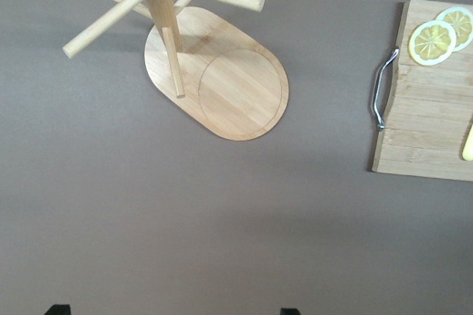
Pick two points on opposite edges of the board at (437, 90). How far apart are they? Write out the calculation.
Actual size: about 23.8 cm
Endpoints: (429, 176), (447, 3)
Apparent size = sqrt((447 - 429)^2 + (176 - 3)^2) = 174 px
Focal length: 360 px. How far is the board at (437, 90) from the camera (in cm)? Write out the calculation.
Depth = focal length * actual size / apparent size = 360 * 23.8 / 174 = 49.2 cm
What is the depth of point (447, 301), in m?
0.58
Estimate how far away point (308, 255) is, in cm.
56.5
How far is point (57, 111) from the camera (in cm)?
52.0
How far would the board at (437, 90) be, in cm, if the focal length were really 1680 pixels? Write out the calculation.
Depth = focal length * actual size / apparent size = 1680 * 23.8 / 174 = 229.8 cm
